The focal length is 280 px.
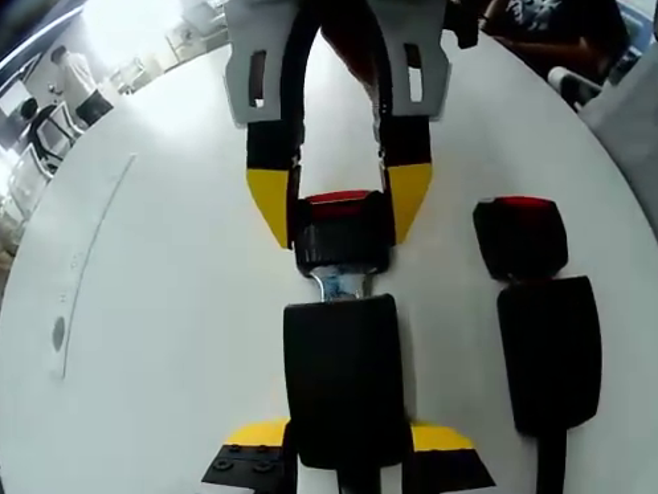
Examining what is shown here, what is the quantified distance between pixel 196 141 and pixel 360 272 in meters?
0.227

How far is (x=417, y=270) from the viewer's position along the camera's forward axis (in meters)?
0.143

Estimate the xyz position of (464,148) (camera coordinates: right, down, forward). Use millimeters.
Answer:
(98, -76, 184)

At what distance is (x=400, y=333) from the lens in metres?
0.128

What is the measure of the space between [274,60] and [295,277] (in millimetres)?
115

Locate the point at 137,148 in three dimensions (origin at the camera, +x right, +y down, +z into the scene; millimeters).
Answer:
(-251, -138, 290)

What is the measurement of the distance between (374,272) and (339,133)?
0.126 m

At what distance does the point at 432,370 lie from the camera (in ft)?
0.382

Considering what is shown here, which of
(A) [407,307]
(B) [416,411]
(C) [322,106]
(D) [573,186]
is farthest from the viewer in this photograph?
(C) [322,106]

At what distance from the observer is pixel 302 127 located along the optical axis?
0.135 meters

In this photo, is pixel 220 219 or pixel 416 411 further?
pixel 220 219

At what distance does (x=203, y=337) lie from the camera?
0.478 ft

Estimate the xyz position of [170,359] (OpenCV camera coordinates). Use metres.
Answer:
(-0.099, 0.065, 0.142)

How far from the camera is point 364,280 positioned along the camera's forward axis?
14.2cm

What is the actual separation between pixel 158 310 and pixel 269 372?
0.308ft

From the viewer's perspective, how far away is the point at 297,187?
145 millimetres

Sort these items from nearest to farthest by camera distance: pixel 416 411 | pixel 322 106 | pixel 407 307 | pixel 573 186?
1. pixel 416 411
2. pixel 407 307
3. pixel 573 186
4. pixel 322 106

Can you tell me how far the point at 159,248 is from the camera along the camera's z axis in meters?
0.188

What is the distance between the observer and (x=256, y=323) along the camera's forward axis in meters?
0.144

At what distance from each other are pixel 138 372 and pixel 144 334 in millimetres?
27

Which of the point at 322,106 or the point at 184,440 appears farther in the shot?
the point at 322,106
